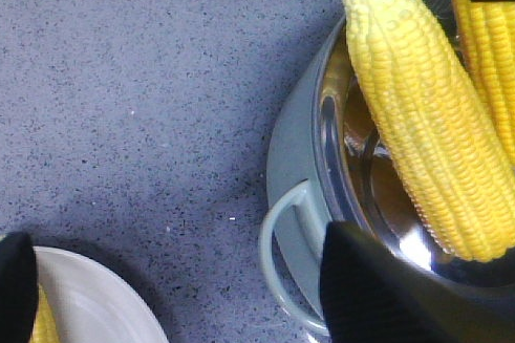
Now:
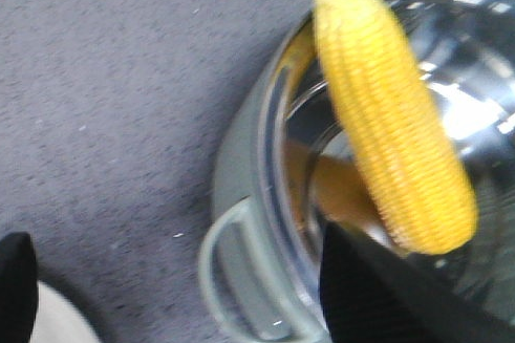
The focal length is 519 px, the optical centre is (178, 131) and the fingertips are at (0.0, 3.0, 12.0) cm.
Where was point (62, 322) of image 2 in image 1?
[119, 302]
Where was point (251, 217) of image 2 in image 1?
[311, 200]
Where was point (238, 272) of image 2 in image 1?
[299, 255]
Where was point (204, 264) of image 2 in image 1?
[264, 249]
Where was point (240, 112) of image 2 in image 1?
[294, 95]
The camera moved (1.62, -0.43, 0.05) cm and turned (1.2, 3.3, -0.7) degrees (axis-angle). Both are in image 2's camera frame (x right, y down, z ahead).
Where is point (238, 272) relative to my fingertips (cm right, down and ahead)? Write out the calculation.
In image 1: (299, 255)
Lens distortion: small
Without the rotation = (299, 255) rotated by (-1.2, -3.3, 0.7) degrees = (267, 266)
Disparity in x = 267 - 238 = 29 px
Pixels from centre = 267 - 178 = 89 px
Depth = (focal length * move right - pixels from centre * move ahead) / disparity = (519 * 1.62 - 89 * 0.05) / 29 = (840.78 - 4.45) / 29 = 836.33 / 29 = 28.8 cm
Right of the camera = (x - centre x) * depth / focal length = (238 - 178) * 28.8 / 519 = 3.3 cm
Down from the camera = (y - centre y) * depth / focal length = (272 - 131) * 28.8 / 519 = 7.8 cm
From the fingertips = (right, down, depth) - fingertips = (3.3, 7.8, 28.8) - (0.0, 3.0, 12.0) = (3.3, 4.8, 16.8) cm
Between the fingers? no
